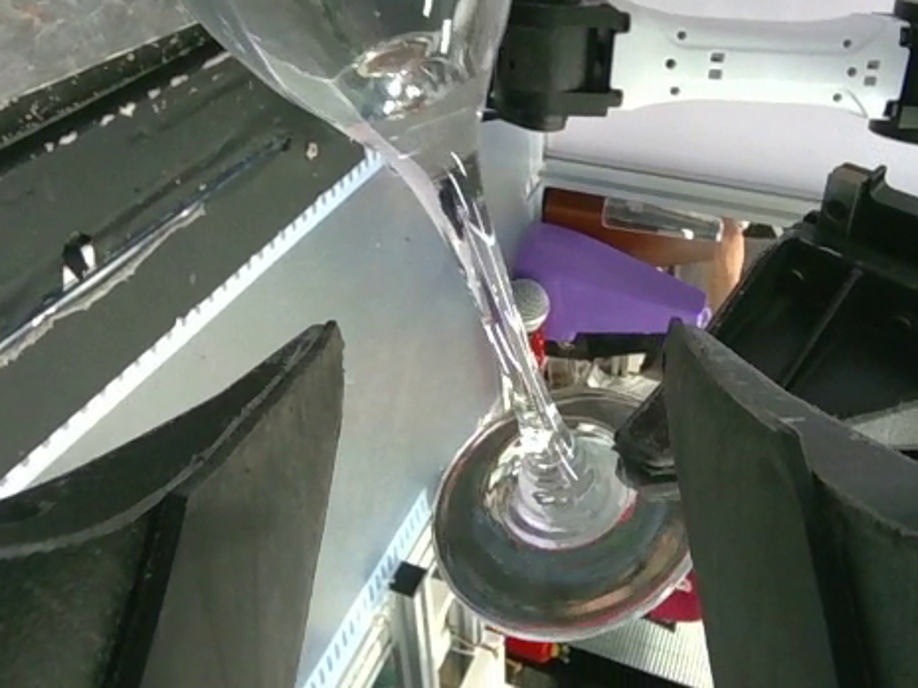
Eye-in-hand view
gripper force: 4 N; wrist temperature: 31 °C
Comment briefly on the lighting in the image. Bright, with reflections on the glass
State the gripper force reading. The gripper force is 4 N.
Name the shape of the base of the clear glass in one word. Round
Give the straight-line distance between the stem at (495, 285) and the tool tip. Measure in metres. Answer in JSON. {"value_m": 0.01}
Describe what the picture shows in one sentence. A clear stemmed glass is seen between two dark gripper fingers, with a grey panel, a purple object, a microphone and other clutter behind it.
